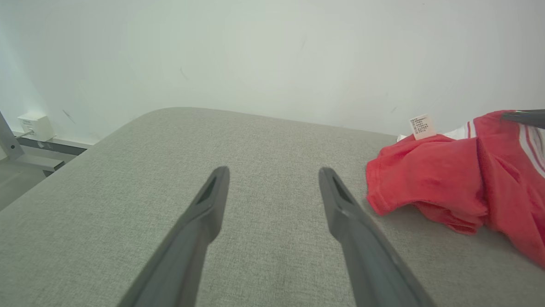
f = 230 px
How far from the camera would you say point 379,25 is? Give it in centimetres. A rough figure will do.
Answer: It's roughly 52 centimetres from the lens.
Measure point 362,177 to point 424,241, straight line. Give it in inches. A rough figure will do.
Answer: About 4 inches apart.
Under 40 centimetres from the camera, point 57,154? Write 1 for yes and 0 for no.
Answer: 0
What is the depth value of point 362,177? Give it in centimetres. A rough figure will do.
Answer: The depth is 30 centimetres.
